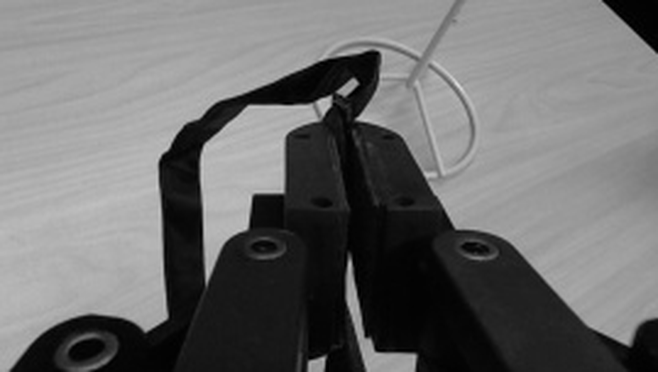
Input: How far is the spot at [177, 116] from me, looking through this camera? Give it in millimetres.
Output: 338 mm
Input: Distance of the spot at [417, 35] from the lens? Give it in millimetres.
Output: 473 mm
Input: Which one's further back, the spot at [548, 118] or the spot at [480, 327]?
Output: the spot at [548, 118]
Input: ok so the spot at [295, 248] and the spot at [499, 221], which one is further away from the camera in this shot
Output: the spot at [499, 221]
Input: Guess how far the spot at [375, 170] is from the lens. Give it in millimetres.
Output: 96 mm
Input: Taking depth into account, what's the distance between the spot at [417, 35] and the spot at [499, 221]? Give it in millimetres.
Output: 188 mm
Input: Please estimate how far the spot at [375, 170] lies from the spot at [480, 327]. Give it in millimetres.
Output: 39 mm
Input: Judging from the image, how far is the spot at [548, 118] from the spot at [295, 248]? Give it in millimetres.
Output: 446 mm
